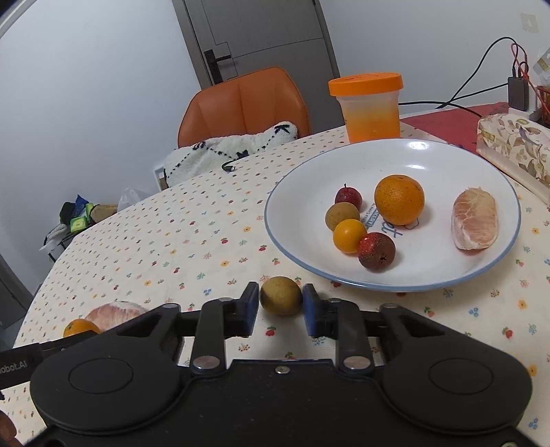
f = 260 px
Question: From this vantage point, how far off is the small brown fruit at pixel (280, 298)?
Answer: 13.4 centimetres.

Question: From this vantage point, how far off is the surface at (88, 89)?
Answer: 110.3 centimetres.

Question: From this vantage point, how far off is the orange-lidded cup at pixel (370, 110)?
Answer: 28.0 centimetres.

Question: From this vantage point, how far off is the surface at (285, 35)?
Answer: 125.4 centimetres.

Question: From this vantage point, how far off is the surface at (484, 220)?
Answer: 13.3 centimetres.

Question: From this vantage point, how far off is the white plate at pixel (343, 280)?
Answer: 12.1 centimetres.

